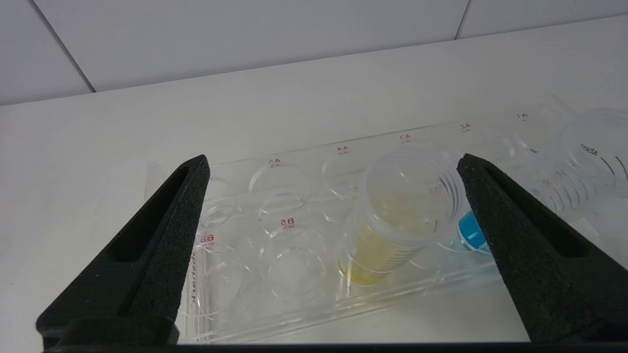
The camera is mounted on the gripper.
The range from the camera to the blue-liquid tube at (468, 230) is 188mm.
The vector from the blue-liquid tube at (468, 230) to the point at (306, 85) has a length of 205mm.
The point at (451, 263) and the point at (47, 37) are 368mm apart.
